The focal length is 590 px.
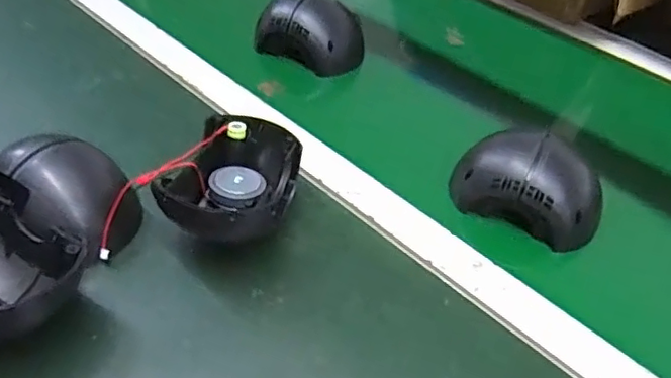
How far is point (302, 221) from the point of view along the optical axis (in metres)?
0.503

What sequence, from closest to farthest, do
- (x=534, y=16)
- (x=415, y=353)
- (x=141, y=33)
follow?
(x=415, y=353)
(x=141, y=33)
(x=534, y=16)

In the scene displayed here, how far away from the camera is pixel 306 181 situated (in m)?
0.537

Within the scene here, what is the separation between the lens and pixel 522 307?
44.8 cm

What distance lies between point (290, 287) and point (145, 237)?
0.132m

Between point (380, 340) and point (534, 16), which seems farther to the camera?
point (534, 16)

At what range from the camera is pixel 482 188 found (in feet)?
1.666

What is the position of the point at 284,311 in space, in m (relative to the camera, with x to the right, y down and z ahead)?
(-0.038, 0.091, 0.436)

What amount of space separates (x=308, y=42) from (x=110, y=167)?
26.8cm

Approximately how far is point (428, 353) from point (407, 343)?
0.053 feet

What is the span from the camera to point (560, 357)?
419mm

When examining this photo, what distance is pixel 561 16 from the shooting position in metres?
0.805

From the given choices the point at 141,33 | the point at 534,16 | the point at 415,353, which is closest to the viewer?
the point at 415,353

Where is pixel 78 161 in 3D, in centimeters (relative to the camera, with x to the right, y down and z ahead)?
(-20.6, -2.2, 48.1)

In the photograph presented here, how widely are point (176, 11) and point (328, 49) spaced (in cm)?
110.4

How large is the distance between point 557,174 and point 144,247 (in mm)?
344

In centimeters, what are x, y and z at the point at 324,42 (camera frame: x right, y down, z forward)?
(-1.2, -16.0, 66.1)

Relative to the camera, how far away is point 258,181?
1.550ft

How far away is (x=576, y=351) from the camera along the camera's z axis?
1.389ft

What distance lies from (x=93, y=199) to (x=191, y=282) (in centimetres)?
10.5

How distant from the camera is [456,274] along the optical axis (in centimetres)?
47.0
